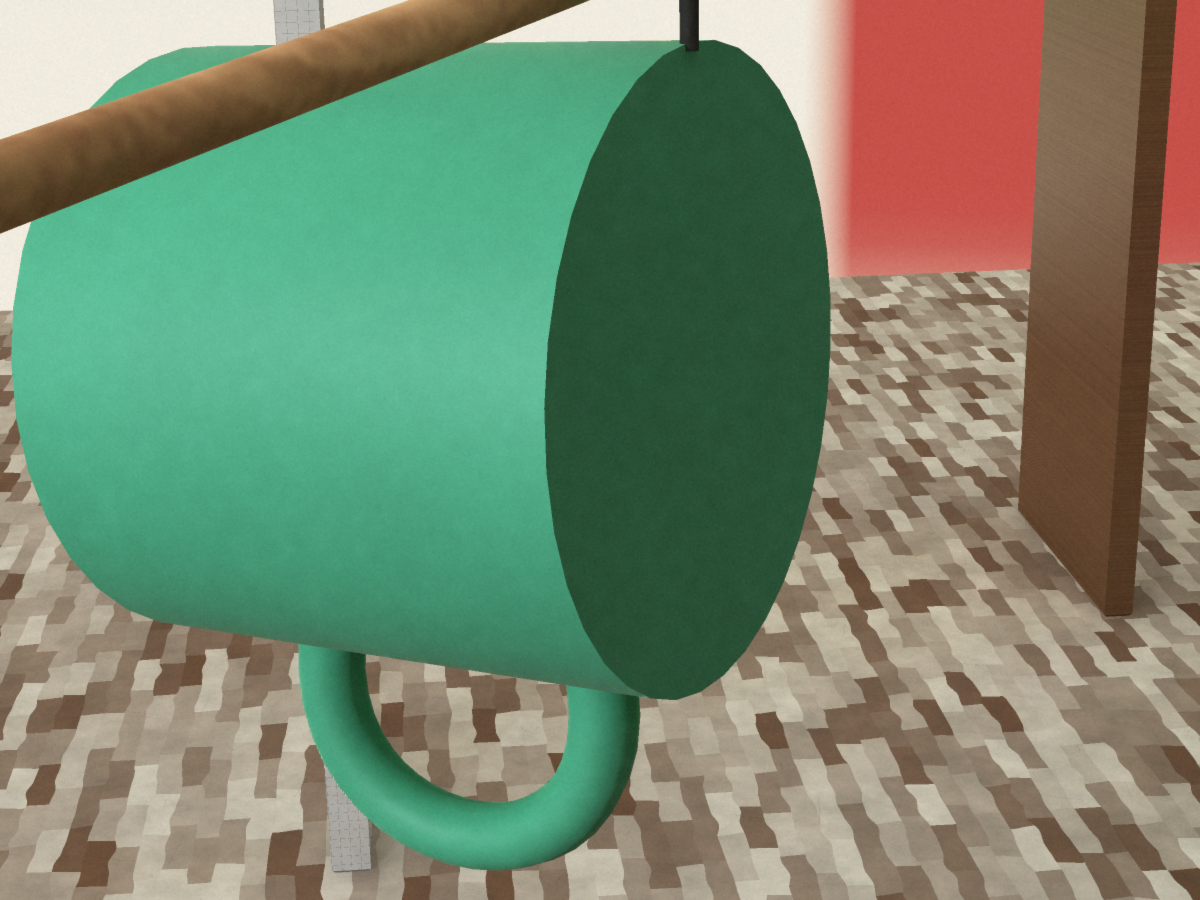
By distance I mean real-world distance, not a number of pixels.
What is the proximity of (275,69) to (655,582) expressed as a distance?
0.332 ft

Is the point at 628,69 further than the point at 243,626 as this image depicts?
No

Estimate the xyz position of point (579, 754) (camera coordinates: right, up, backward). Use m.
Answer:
(-0.003, -0.042, -0.284)

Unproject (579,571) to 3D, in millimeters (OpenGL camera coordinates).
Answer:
(-2, -14, -236)

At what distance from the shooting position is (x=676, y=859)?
2073mm

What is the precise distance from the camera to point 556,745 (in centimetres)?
231.4

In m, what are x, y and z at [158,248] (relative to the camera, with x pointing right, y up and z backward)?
(-0.054, 0.025, -0.252)

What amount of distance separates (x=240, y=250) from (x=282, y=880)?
1877mm

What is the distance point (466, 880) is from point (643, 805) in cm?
23.1

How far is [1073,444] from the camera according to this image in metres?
2.714

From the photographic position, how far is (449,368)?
23.1 cm

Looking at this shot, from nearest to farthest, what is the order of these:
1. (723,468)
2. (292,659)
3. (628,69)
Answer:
1. (628,69)
2. (723,468)
3. (292,659)

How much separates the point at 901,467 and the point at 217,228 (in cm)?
297.4

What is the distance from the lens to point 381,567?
0.808 ft

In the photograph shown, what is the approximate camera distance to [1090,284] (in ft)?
8.579

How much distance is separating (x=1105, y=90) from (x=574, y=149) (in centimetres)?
241.0

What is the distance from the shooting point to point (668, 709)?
2395 mm

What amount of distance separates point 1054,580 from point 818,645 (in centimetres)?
38.8

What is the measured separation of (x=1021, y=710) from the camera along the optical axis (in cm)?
237.7

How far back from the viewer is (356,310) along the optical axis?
23.7 centimetres

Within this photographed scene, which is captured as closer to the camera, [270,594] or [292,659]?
[270,594]

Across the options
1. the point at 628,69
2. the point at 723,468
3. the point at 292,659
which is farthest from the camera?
the point at 292,659
